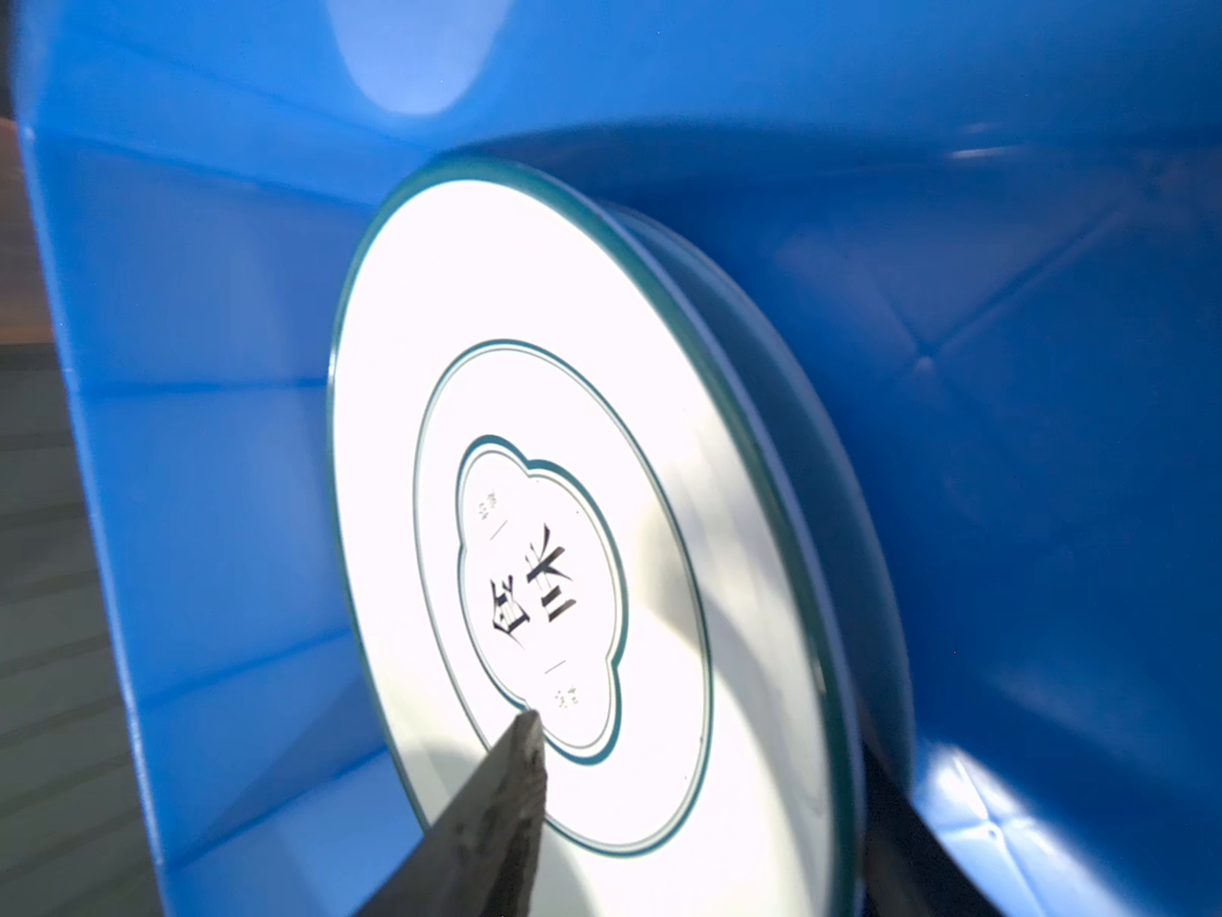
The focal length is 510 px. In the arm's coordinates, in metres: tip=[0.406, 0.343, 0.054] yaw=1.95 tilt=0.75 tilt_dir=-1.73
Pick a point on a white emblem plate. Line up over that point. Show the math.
White emblem plate: pixel (530, 476)
Spot straight below the gripper: (703, 716)
Offset right in the picture: about -0.055 m
Offset up in the picture: about 0.039 m
Picture right, in the arm's axes = (cos(yaw), sin(yaw)) = (cos(1.95), sin(1.95)) = (-0.370, 0.929)
Picture up, in the arm's axes = (-sin(yaw), cos(yaw)) = (-0.929, -0.370)
Move = offset right * picture right + offset up * picture up = -0.055 * (-0.370, 0.929) + 0.039 * (-0.929, -0.370) = (-0.016, -0.066) m
Target = tip + move = (0.406, 0.343) + (-0.016, -0.066) = (0.390, 0.277) m
Distance to move = sqrt((-0.016)^2 + (-0.066)^2) = 0.068 m
Lined up before moving (within 0.02 m)? 0.068 >= 0.02, so no
